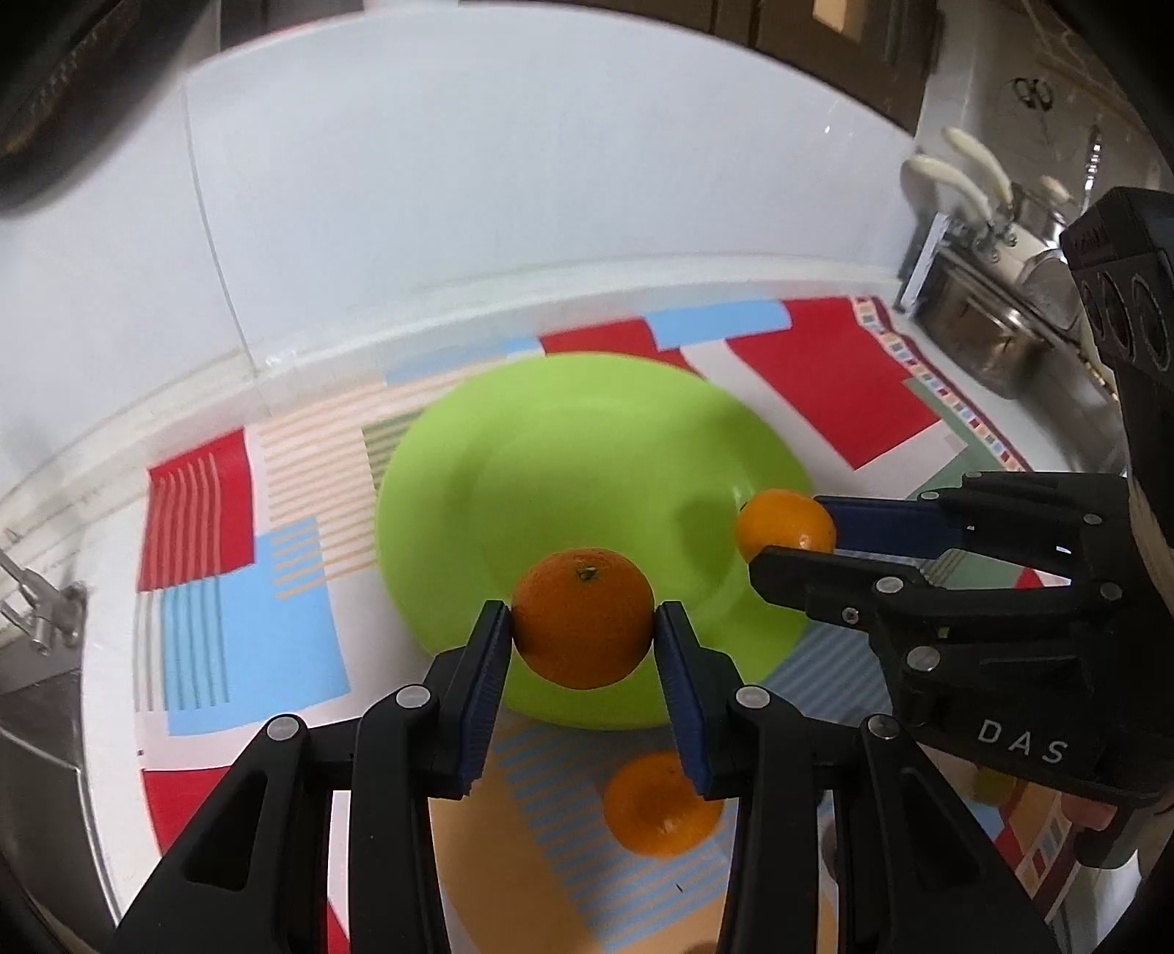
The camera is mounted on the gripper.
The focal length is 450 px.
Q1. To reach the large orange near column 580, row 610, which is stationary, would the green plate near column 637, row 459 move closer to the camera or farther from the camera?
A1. closer

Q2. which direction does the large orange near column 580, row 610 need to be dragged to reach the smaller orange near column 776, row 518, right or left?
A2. right

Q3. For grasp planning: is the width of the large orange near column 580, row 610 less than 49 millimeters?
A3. yes

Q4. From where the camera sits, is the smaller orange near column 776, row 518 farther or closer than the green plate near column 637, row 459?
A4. closer

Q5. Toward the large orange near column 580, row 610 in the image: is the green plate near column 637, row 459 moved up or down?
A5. down

